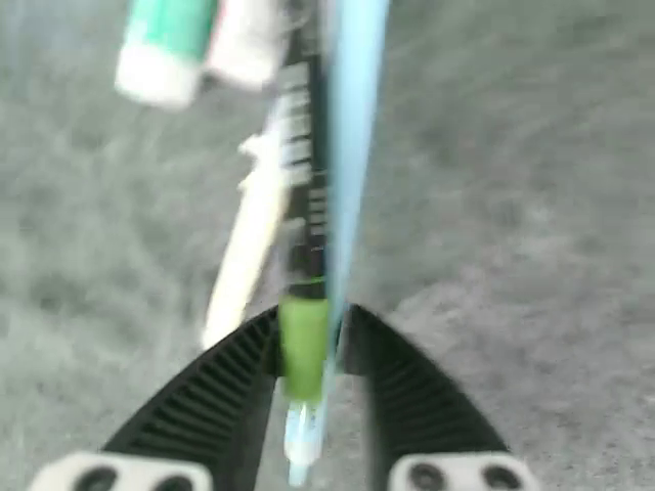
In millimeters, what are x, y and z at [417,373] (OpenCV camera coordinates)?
(18, 28, 102)

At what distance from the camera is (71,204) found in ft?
0.507

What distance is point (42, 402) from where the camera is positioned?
0.188m

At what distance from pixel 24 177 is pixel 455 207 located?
142mm

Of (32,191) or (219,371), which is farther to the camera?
(32,191)

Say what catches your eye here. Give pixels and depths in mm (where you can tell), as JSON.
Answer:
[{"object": "light blue pen", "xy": [352, 122]}, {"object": "green pen", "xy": [304, 353], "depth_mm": 119}]

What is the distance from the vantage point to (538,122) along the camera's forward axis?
0.458 feet

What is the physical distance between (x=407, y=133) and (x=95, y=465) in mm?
115

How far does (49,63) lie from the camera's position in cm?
13.8

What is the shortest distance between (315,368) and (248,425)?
1.35 inches

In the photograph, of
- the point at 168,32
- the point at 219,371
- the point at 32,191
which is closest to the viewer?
the point at 219,371

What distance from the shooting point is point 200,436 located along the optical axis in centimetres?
8.4

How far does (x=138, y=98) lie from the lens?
0.462ft

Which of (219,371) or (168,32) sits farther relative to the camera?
(168,32)

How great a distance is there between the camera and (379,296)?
0.164 m

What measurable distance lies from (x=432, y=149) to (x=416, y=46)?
3.0 cm

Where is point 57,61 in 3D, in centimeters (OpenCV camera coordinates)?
(-8.3, -5.5, 13.7)

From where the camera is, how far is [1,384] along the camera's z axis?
185 mm
